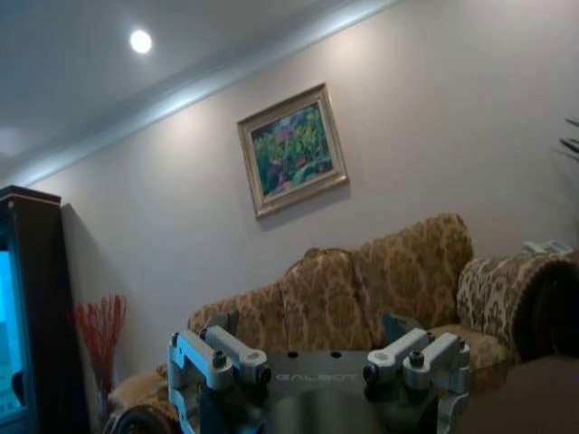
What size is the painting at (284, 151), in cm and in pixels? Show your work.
True size ≈ 77.0 cm
Edge pixels: (246, 161), (338, 139)
Size in pixels = √((338 − 246)² + (161 − 139)²) = 95 px
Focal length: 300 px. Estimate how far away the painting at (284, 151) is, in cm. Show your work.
Depth = focal length × true size / size in pixels = 300 × 77.0 / 95 = 243.2 cm
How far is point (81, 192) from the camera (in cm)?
270.7
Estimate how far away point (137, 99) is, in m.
2.597
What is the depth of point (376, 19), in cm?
241.1
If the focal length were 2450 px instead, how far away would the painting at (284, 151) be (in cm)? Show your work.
Depth = focal length × true size / size in pixels = 2450 × 77.0 / 95 = 1985.8 cm
